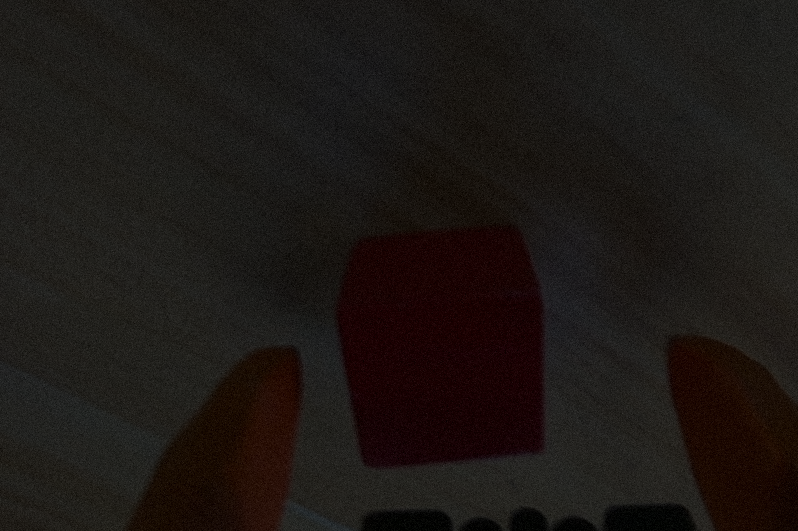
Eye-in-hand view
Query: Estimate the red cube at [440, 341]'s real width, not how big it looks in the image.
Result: About 39 millimetres.
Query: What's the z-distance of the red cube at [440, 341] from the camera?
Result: Somewhere near 123 millimetres.
